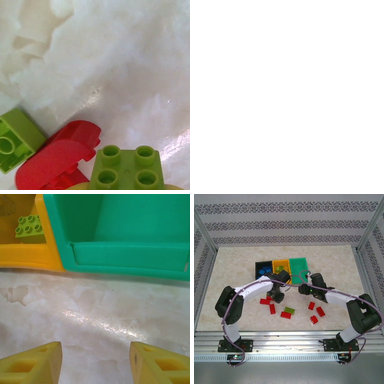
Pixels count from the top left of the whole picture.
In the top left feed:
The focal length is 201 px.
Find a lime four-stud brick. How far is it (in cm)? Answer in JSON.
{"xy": [126, 185], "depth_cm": 8.2}
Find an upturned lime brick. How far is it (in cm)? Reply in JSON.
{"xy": [9, 139], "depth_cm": 13.0}
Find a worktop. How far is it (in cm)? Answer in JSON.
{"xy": [159, 85], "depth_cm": 13.3}
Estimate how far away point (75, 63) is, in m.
0.131
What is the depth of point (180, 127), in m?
0.143
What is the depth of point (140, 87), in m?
0.134
